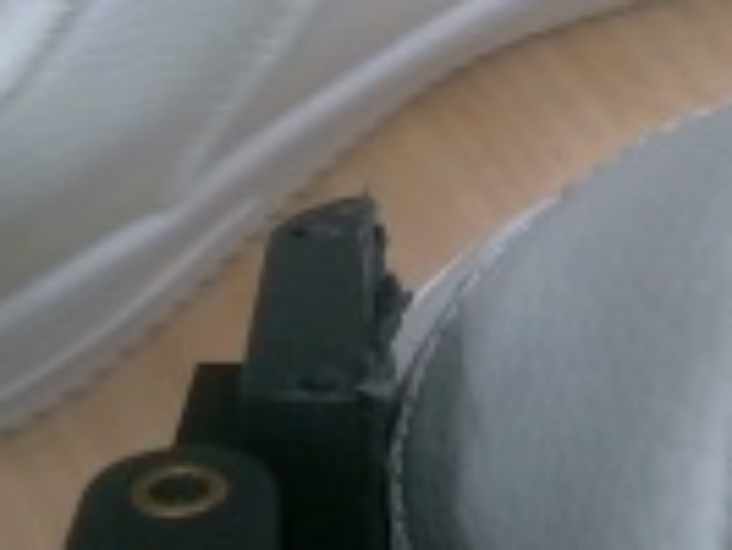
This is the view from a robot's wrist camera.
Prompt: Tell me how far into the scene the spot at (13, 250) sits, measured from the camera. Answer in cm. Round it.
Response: Approximately 14 centimetres.

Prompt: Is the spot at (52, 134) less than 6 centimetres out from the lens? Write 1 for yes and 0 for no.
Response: 0

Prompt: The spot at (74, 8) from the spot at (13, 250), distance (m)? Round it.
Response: Approximately 0.03 metres.

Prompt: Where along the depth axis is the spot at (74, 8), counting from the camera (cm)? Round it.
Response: Approximately 12 centimetres.

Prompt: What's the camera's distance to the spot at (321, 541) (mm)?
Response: Approximately 84 millimetres.

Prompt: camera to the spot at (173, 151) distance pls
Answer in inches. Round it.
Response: Approximately 6 inches.

